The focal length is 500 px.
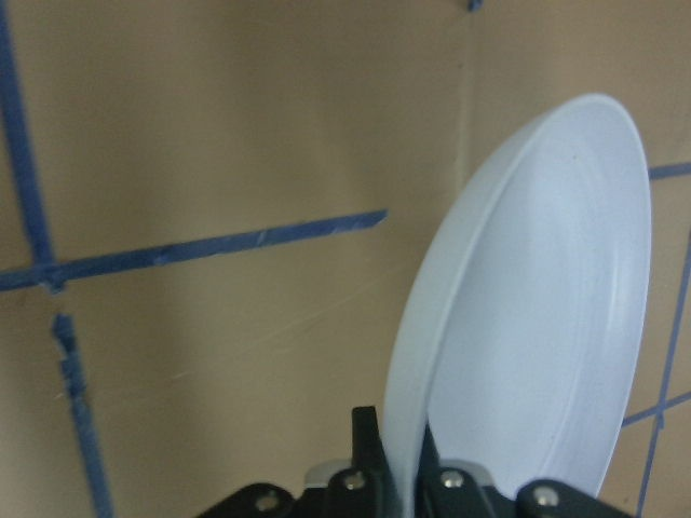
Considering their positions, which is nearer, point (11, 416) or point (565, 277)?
point (565, 277)

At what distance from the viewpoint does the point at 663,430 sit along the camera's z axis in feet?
1.678

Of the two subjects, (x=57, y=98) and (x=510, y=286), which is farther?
(x=57, y=98)

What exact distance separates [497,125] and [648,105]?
13.8 cm

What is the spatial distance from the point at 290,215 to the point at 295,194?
0.012 m

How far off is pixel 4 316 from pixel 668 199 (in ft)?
1.544

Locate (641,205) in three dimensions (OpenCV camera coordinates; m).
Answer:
(0.121, -0.023, 0.206)

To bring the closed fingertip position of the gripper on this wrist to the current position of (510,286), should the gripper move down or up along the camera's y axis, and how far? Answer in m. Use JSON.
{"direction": "up", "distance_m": 0.048}

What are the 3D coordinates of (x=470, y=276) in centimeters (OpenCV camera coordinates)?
(4.4, 0.6, 18.0)

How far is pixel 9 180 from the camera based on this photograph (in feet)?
0.756

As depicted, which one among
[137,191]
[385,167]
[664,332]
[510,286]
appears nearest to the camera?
[510,286]

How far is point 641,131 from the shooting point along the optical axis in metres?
0.377

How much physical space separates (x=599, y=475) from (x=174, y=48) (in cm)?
28.6

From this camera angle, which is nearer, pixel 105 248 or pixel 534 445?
pixel 534 445

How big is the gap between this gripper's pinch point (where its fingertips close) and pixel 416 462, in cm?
3.9

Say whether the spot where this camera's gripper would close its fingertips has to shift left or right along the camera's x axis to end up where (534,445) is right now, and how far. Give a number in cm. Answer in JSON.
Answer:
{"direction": "right", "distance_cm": 7.3}

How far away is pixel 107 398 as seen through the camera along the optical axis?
27.7 centimetres

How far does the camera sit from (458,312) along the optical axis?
0.183m

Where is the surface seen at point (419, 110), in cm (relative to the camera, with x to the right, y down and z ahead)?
(4.3, -9.1, 30.1)

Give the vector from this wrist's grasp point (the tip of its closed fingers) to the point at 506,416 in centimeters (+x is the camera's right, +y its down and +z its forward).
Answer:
(5.6, 1.0, 5.7)

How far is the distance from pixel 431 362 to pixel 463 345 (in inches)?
2.96

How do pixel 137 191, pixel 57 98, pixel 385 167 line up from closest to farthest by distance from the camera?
1. pixel 57 98
2. pixel 137 191
3. pixel 385 167

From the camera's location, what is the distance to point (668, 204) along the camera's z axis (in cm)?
41.4

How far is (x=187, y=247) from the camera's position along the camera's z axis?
10.67 inches

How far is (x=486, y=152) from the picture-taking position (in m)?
0.328

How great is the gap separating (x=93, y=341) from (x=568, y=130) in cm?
24.7

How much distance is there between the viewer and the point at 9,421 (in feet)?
0.851
